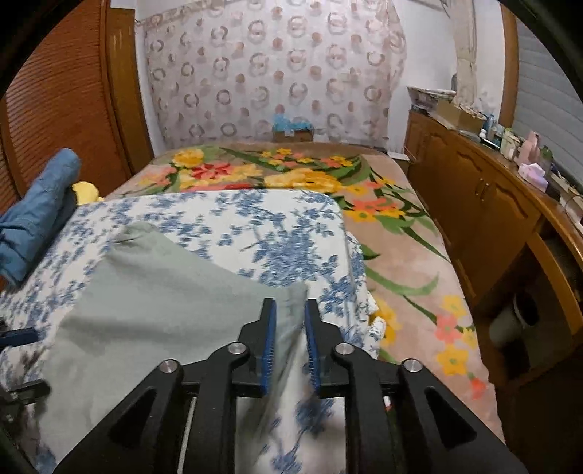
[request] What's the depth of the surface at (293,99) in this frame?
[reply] 63 inches
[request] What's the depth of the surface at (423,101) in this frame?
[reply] 50 inches
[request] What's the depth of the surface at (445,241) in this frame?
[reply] 48 inches
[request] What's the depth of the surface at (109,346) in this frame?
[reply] 5 inches
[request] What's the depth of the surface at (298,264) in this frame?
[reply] 8 inches
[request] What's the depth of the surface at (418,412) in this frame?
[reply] 2 inches
